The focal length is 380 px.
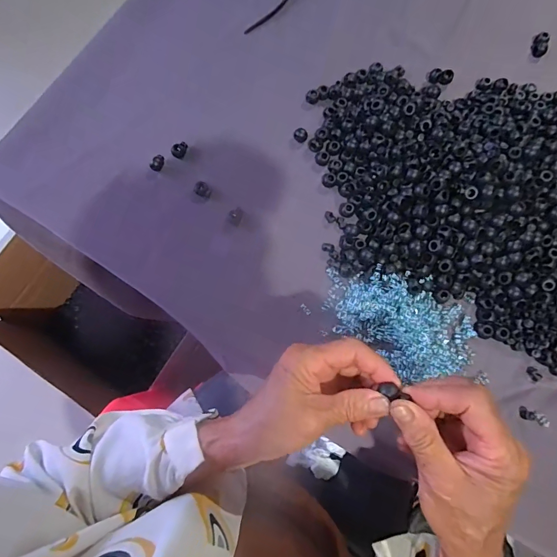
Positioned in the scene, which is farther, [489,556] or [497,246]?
[497,246]

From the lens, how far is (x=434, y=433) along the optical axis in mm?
242

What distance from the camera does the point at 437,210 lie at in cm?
39.5

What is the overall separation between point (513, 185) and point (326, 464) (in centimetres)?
37.1

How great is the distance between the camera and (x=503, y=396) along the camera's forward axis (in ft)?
1.263

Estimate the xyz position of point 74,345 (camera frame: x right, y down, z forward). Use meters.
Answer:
(-0.427, 0.141, 0.791)

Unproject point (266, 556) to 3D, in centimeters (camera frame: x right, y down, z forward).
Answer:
(-0.9, 20.7, 27.9)

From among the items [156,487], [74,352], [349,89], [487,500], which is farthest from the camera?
[74,352]

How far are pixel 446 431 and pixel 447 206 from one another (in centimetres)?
22.5

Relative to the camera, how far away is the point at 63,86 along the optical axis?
450mm

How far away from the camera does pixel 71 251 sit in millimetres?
481

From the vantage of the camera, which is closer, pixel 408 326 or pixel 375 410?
pixel 375 410

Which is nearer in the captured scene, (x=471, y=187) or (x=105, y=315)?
(x=471, y=187)

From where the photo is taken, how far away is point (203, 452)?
0.266 metres

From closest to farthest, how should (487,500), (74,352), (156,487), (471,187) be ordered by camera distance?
(487,500), (156,487), (471,187), (74,352)

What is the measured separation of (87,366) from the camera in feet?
2.513

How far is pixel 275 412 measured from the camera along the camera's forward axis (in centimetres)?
25.3

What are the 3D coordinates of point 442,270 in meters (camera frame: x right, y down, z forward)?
(0.167, -0.008, 0.397)

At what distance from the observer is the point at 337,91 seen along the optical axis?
46.2cm

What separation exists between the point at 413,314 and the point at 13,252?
0.660m

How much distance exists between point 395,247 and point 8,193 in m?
0.425

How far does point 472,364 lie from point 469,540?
191 millimetres

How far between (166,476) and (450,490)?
193 millimetres
